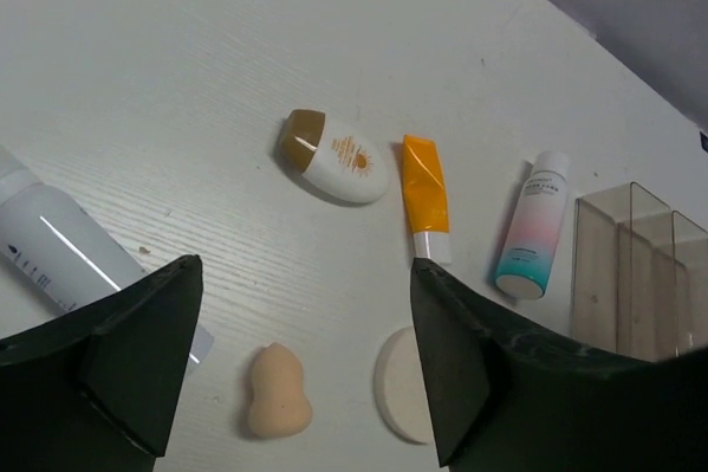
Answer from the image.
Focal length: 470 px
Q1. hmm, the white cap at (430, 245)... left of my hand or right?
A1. right

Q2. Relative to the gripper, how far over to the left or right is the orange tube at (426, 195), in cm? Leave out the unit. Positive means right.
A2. 9.4

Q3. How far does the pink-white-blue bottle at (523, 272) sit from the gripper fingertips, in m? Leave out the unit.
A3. 0.314

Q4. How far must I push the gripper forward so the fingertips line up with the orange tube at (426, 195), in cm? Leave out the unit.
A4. 18.4

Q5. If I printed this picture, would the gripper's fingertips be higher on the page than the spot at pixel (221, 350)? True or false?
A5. True.

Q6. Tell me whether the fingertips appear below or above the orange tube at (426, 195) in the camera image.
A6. Below.

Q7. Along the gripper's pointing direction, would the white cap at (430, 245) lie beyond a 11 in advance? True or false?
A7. False.

